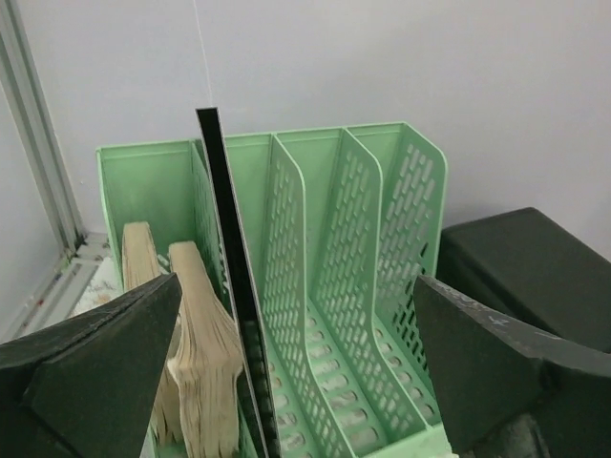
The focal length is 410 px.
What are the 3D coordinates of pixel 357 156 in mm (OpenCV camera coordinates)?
(53, -73, 420)

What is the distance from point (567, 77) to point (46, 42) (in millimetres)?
630

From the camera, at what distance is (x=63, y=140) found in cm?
56.8

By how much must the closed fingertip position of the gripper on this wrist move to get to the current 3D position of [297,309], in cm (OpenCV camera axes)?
(-0.5, 6.3, 27.4)

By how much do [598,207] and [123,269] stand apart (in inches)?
25.98

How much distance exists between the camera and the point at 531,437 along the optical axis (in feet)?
0.245

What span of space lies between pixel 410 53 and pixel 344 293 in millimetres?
296

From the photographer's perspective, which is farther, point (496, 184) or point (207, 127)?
point (496, 184)

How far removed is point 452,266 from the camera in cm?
45.3

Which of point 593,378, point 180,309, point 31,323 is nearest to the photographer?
point 593,378

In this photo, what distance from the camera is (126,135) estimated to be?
1.840 ft

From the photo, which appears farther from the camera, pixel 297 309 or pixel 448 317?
pixel 297 309

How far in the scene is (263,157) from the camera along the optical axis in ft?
1.375

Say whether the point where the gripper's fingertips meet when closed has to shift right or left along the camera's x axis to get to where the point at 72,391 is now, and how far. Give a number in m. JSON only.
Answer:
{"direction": "left", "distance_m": 0.042}

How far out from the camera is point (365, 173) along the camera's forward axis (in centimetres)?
41.3

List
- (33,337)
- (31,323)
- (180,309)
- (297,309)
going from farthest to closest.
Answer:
(31,323)
(297,309)
(180,309)
(33,337)

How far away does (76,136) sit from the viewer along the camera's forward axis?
0.563 m

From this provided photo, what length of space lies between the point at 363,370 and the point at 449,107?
1.136 ft

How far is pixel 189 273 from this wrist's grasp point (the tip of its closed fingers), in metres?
0.218

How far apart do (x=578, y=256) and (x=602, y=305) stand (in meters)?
0.075

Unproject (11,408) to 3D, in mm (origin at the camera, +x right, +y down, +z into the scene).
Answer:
(-46, 28, 63)

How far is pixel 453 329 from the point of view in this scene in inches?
4.41

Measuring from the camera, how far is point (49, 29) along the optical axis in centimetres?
47.4

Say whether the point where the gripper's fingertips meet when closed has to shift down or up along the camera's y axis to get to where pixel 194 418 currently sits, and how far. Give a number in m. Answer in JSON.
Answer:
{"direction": "down", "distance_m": 0.133}

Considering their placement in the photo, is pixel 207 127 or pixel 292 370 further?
pixel 292 370

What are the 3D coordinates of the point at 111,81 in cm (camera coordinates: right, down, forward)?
(-24.5, -18.6, 51.3)

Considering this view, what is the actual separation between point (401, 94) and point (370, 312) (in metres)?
0.274
